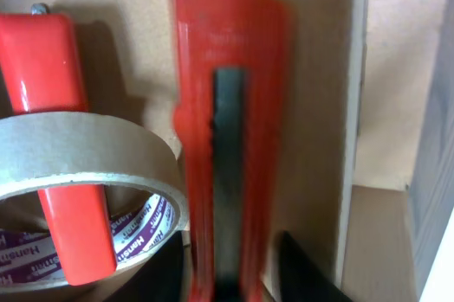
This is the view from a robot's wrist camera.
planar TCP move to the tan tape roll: 5.9 centimeters left and 3.4 centimeters up
